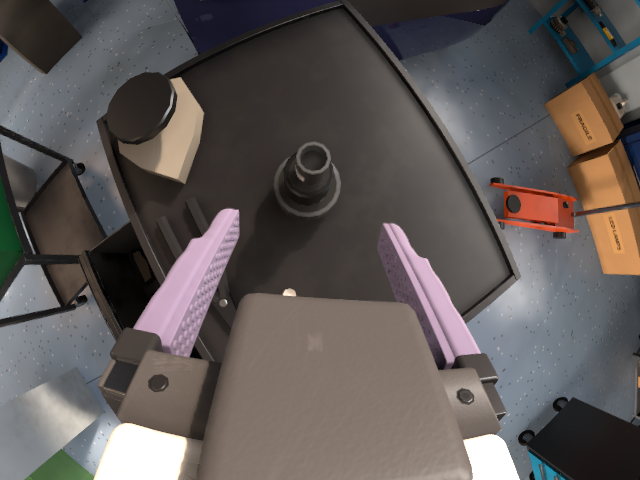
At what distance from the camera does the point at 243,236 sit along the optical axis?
341mm

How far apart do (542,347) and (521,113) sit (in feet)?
4.831

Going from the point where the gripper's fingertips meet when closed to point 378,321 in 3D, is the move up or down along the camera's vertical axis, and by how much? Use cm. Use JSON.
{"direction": "down", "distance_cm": 1.9}

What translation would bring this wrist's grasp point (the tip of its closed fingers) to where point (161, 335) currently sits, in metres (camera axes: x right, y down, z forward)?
(-0.040, 0.033, -0.094)

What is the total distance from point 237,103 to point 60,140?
173.4cm

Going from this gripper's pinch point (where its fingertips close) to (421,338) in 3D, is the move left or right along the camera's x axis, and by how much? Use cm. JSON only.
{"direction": "right", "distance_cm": 2.2}

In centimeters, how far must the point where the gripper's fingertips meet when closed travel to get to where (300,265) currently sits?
18.1

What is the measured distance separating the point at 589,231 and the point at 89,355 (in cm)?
321.2

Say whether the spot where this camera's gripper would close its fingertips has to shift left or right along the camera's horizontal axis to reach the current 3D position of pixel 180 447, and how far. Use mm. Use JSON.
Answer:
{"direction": "left", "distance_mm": 19}

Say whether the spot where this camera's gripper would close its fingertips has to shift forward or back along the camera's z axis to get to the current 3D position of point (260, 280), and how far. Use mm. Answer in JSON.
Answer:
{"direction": "forward", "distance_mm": 172}

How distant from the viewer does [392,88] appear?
368 mm

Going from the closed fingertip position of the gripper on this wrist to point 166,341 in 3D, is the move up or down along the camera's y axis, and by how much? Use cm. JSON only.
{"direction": "down", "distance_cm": 3.5}

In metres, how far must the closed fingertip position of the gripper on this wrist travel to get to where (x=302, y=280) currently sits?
0.184

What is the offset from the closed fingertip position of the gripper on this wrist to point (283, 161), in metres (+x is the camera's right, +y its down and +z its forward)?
(-0.038, -0.088, 0.181)

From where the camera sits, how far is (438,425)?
0.097 ft

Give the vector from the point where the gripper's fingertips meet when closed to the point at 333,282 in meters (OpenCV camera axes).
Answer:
(0.021, 0.056, 0.179)

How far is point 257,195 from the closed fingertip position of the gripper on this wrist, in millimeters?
195

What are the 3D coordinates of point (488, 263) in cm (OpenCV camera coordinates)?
(23.1, 3.2, 36.7)

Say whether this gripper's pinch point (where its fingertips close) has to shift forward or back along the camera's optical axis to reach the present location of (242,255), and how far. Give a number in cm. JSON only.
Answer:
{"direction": "forward", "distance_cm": 17.2}

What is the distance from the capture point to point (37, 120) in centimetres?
122.2
